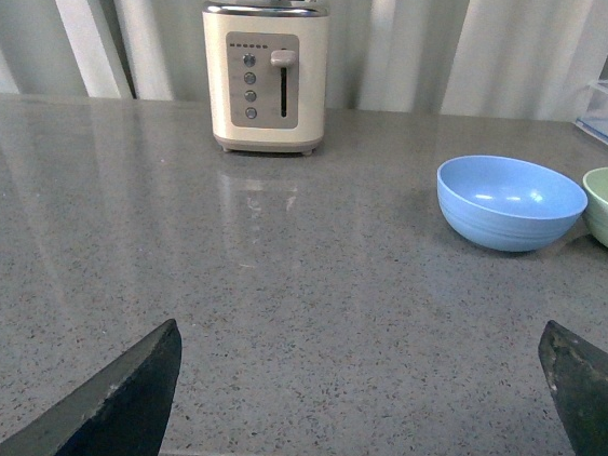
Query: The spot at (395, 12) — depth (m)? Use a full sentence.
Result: The distance from the camera to the spot at (395, 12) is 0.712 meters.
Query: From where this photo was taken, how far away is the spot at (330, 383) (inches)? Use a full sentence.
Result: The spot at (330, 383) lies at roughly 10.5 inches from the camera.
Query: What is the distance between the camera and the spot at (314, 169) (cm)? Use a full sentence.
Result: The spot at (314, 169) has a depth from the camera of 56.7 centimeters.
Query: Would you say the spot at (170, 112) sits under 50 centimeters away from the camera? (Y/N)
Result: N
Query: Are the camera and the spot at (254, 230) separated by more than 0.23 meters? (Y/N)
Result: Y
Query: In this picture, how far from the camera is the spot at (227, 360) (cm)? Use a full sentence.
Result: Relative to the camera, the spot at (227, 360) sits at a depth of 28.2 centimeters.
